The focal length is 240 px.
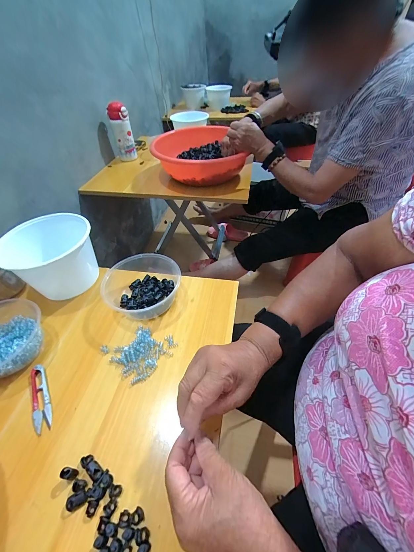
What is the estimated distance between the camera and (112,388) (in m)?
0.363

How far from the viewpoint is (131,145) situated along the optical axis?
3.063ft

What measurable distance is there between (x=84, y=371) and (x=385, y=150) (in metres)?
0.815

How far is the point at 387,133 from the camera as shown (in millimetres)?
555

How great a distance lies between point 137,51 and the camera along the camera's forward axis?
103.9 centimetres

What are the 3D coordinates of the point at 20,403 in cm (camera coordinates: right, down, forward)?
(-27.9, 19.0, 35.3)

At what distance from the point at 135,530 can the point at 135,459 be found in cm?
6.3

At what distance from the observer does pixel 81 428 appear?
1.074 feet

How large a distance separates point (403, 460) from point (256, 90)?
177.7cm

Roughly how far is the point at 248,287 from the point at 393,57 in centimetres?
84.3

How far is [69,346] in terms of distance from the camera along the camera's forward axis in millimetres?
406

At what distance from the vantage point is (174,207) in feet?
3.311

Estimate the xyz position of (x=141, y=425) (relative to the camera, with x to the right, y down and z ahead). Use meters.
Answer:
(-0.092, 0.209, 0.330)

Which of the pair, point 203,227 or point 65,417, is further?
point 203,227

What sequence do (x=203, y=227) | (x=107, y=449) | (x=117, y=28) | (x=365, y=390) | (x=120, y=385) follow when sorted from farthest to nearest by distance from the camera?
(x=203, y=227), (x=117, y=28), (x=120, y=385), (x=107, y=449), (x=365, y=390)

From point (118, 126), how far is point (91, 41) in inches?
9.67

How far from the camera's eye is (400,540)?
0.573 ft

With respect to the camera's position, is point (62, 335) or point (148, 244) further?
point (148, 244)

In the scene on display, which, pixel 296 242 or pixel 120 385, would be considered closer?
pixel 120 385

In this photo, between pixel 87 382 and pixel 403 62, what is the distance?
88.2cm

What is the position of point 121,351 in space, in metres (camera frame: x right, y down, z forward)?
(-0.142, 0.126, 0.394)

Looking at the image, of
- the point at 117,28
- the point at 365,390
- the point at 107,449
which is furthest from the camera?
the point at 117,28

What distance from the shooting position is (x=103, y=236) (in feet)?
3.128
